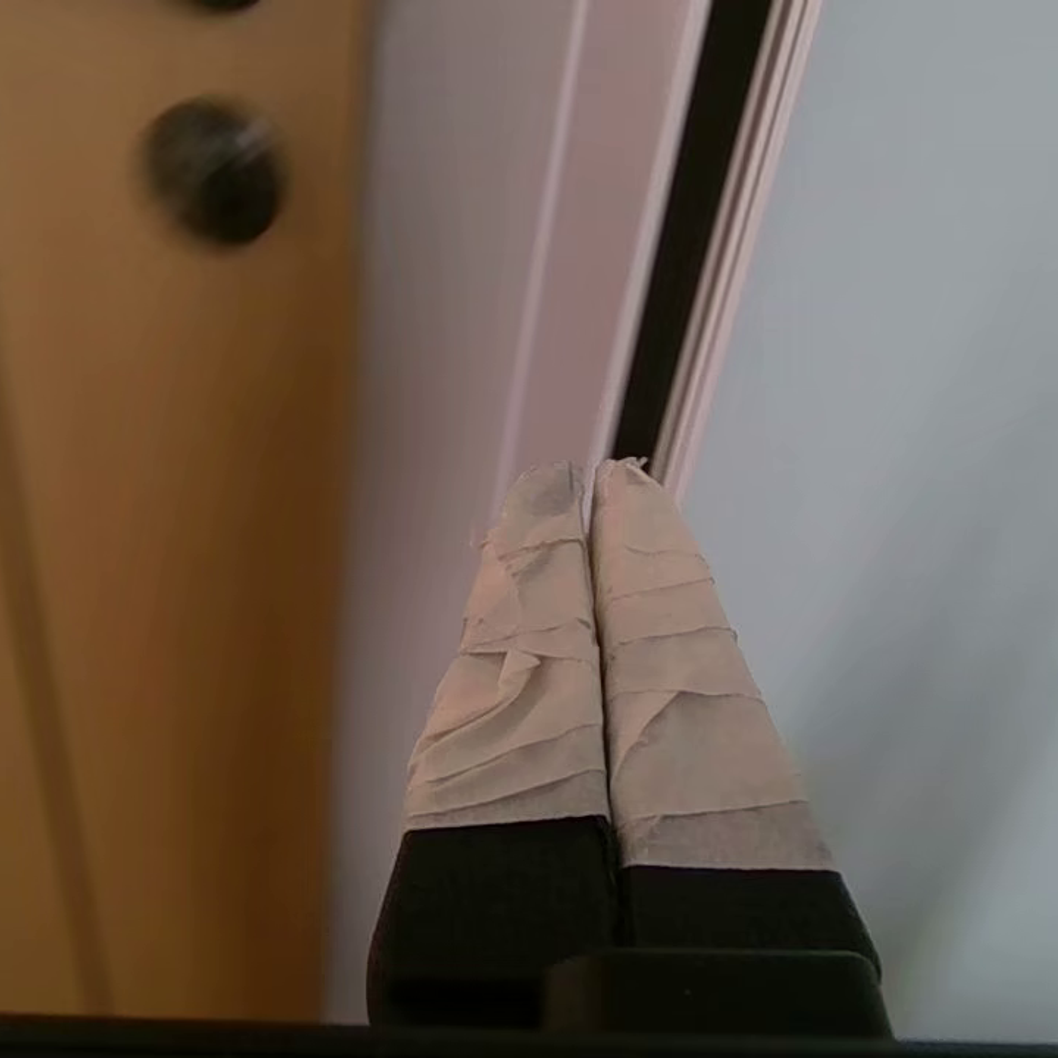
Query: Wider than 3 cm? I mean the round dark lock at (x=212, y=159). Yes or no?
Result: yes
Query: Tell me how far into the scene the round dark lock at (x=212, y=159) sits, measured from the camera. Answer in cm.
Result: 39.2 cm from the camera.
